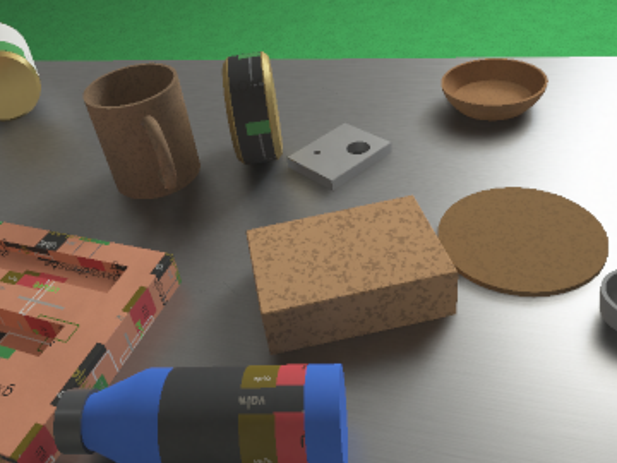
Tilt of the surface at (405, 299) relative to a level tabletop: 90°
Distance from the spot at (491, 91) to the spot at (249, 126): 21.9 centimeters
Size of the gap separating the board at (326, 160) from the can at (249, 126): 0.4 centimeters
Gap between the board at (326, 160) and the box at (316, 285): 6.5 centimeters
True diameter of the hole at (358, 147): 1.8 centimeters
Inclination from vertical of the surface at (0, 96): 0°
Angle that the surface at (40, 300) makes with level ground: 0°
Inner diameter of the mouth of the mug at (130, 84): 6.7 centimeters
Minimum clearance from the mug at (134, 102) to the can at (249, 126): 3.4 centimeters
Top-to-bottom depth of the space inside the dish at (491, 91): 1.6 centimeters
